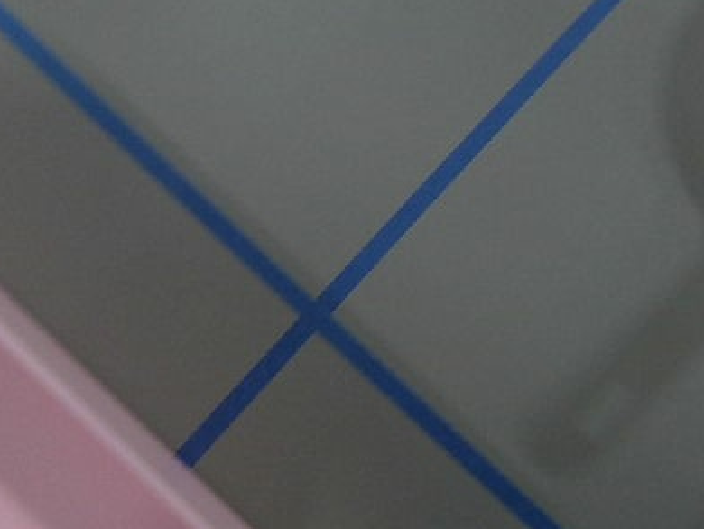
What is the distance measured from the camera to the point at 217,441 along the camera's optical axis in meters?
0.386

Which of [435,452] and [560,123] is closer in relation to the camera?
[435,452]

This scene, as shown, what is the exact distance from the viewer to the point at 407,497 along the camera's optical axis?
38.3 centimetres

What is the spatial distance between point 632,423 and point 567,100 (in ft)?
0.539

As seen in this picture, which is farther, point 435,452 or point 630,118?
point 630,118

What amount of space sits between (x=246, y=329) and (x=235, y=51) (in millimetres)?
138

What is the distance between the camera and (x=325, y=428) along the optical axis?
15.26 inches

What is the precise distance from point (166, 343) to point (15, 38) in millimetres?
166

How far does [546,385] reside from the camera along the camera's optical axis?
394mm

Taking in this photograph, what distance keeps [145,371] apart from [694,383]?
25.9 cm

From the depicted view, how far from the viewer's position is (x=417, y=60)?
42.4cm

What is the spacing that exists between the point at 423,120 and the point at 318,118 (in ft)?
0.170

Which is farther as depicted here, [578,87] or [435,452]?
[578,87]

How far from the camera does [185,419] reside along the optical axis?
0.387 m

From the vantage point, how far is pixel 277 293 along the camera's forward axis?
39.9cm

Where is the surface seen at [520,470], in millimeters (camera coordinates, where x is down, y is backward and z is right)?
(96, -386, 79)

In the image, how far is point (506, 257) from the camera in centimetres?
40.6

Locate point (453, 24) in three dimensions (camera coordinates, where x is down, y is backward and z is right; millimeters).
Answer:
(-123, -428, 52)

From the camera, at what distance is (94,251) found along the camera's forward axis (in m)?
0.400

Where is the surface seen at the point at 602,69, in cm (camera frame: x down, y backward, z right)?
(-10.1, -42.5, 12.9)

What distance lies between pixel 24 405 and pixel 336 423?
0.454 feet
